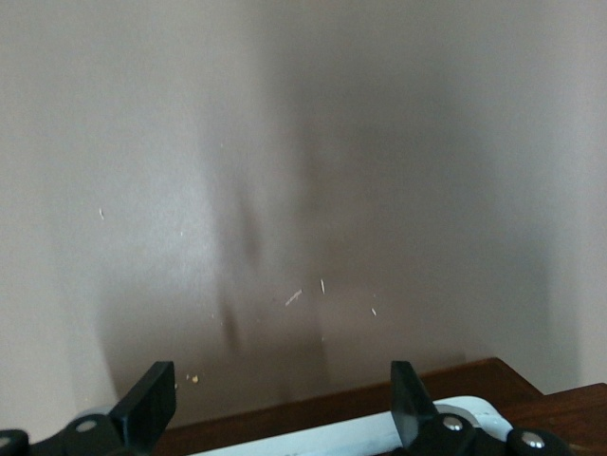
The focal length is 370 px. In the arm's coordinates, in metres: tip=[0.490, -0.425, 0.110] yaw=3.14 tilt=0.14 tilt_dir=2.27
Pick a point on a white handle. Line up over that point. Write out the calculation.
White handle: at (359, 435)
Going straight down, the gripper lands at: (278, 283)
Gap right in the picture: about 0.036 m
Gap up in the picture: about -0.041 m
Picture right, in the arm's axes = (cos(yaw), sin(yaw)) = (cos(3.14), sin(3.14)) = (-1.000, 0.002)
Picture up, in the arm's axes = (-sin(yaw), cos(yaw)) = (-0.002, -1.000)
Move = gap right * picture right + gap up * picture up = 0.036 * (-1.000, 0.002) + (-0.041) * (-0.002, -1.000) = (-0.036, 0.041) m
Goal = tip + move = (0.490, -0.425) + (-0.036, 0.041) = (0.454, -0.384) m
Length of the move = sqrt((-0.036)^2 + 0.041^2) = 0.055 m
Already lined up (within 0.02 m)? 0.055 >= 0.02, so no
